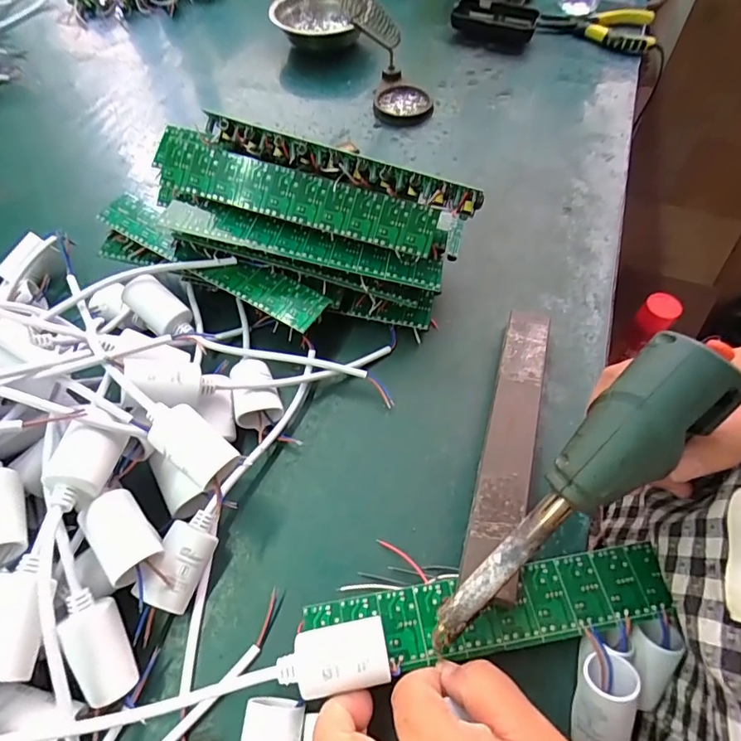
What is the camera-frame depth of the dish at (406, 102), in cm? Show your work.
Edge pixels: (373, 105), (433, 105)
Real size across the view ≈ 6.6 cm
Apparent size = 433 - 373 = 60 px
Focal length ≈ 480 px
Distance from the camera = focal length × real size / apparent size = 480 × 6.6 / 60 = 52.8 cm
